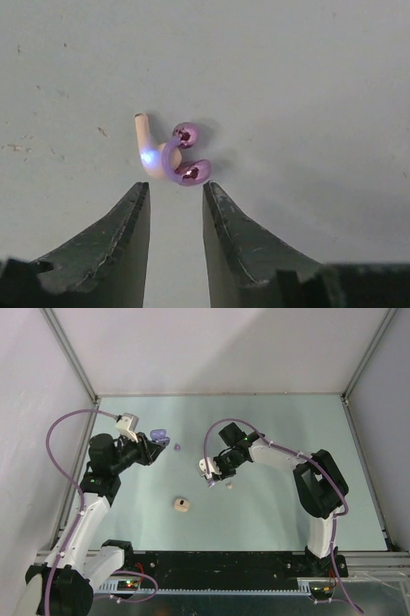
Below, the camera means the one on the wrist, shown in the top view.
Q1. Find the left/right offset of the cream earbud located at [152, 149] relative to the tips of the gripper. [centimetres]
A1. 1.1 centimetres left

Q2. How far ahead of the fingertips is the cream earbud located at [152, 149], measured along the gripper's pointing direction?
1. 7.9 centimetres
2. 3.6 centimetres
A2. 2.

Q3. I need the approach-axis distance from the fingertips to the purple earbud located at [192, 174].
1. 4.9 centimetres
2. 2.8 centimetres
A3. 2.

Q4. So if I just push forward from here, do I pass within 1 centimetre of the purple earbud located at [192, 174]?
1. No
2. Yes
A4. 1.

